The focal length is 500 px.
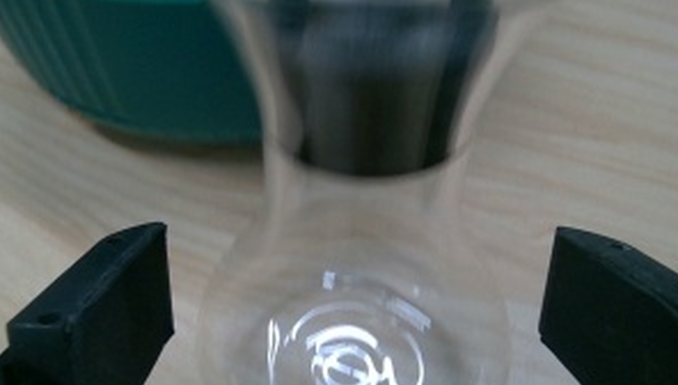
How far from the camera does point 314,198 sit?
0.723 ft

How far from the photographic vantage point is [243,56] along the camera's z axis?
174 millimetres

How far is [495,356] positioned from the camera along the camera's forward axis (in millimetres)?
172

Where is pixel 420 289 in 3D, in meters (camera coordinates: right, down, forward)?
(0.031, 0.037, 0.190)

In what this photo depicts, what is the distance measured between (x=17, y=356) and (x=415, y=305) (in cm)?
14.4

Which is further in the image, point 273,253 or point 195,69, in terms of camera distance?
point 273,253

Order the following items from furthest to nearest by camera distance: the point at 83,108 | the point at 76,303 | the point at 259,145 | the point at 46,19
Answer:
the point at 259,145 > the point at 83,108 > the point at 46,19 > the point at 76,303

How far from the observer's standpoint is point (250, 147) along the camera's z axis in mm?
242

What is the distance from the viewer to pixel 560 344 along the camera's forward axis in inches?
3.75

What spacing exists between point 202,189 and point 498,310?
0.14 meters

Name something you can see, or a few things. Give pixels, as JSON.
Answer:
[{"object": "clear glass flask", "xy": [358, 321]}]

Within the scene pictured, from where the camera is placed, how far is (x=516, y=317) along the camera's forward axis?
7.20 inches

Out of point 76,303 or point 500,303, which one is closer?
point 76,303

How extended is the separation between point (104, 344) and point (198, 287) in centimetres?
12.1

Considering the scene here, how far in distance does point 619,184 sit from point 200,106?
0.605 ft

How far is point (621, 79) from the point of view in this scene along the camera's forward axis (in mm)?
282

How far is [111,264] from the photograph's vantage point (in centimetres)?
7.7

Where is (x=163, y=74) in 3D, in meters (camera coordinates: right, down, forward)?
(-0.063, -0.042, 0.178)
